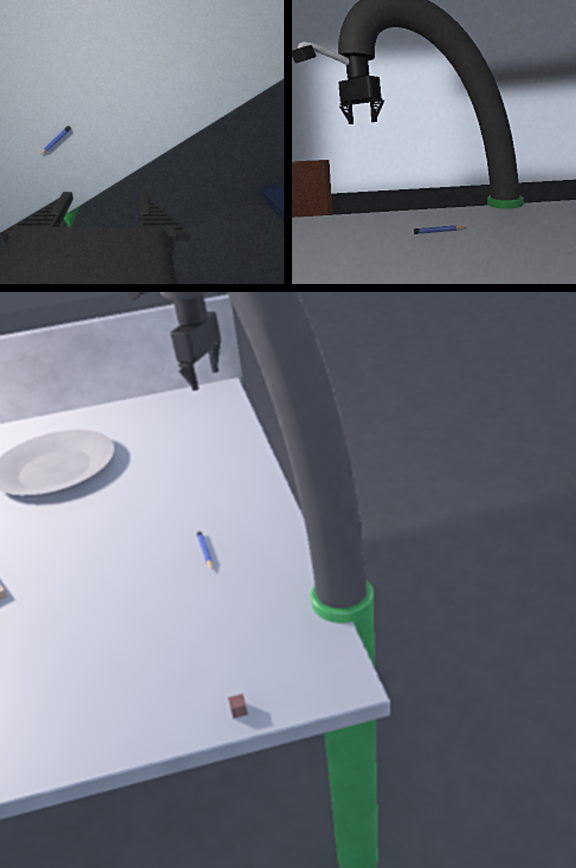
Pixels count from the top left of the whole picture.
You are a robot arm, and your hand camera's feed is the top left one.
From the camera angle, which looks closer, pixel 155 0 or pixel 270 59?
pixel 155 0

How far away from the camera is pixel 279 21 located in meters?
0.29

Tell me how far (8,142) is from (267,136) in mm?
1519

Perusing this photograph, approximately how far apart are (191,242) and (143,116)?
71.25 inches

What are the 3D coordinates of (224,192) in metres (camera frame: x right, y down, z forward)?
(0.698, 0.436, 1.452)

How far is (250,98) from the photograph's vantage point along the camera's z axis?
0.34 metres

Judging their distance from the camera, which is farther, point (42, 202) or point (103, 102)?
point (42, 202)

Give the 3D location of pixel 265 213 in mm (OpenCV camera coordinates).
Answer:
(1121, 650, 1560)

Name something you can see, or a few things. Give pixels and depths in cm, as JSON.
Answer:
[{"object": "pencil", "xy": [56, 139], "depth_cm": 35.1}]

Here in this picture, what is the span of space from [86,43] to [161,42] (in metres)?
0.14

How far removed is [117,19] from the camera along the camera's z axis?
278 mm

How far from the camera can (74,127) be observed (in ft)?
1.15

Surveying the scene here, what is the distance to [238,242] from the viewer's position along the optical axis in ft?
5.63

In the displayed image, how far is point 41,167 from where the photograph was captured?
39.0 centimetres

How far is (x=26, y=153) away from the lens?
1.223ft

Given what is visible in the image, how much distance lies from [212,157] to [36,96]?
4.156 feet

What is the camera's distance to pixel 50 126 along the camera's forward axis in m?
0.35
